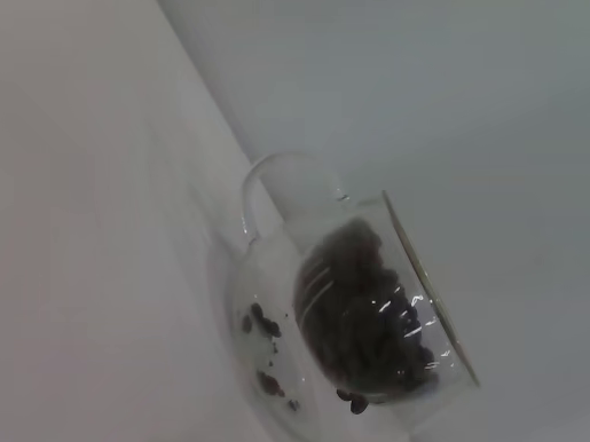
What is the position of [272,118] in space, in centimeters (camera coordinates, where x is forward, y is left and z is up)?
(48.1, 1.6, 7.1)

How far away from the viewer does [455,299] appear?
1.756 feet

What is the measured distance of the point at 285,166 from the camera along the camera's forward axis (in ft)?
1.622

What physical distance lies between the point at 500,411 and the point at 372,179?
226 millimetres

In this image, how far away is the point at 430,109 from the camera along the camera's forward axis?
0.480 metres

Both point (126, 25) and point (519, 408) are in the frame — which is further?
point (519, 408)

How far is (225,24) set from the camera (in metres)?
0.457

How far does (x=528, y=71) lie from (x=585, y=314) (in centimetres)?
19.7

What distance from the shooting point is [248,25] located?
0.457 m

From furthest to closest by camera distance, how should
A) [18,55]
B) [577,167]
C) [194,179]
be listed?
[577,167]
[194,179]
[18,55]

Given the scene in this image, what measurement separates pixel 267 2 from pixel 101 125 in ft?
0.627

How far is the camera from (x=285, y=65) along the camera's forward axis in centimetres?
46.7

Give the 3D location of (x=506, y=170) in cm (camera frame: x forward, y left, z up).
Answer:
(49.8, -15.1, 3.6)

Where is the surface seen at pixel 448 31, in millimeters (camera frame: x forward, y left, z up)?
(460, -101, 125)

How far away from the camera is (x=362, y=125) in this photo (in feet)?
1.585

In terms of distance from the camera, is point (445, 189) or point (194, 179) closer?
point (194, 179)

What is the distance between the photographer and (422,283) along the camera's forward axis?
0.533m

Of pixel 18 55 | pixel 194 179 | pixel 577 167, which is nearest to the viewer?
pixel 18 55

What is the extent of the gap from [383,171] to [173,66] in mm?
163

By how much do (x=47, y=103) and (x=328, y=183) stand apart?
0.258 meters

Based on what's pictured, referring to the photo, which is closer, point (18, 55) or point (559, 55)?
point (18, 55)

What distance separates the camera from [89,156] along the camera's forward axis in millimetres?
282

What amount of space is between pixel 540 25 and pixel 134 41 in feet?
0.854
